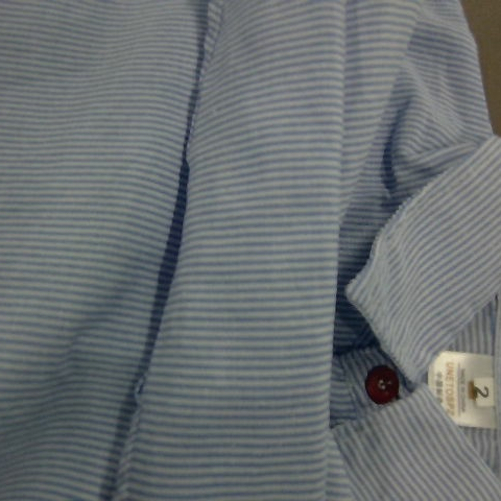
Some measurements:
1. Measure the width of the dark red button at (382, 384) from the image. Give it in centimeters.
1.2 centimeters
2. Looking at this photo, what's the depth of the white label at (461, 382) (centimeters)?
17.2 centimeters
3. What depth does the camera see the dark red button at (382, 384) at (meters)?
0.163 meters
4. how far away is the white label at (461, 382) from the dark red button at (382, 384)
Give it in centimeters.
3.3 centimeters
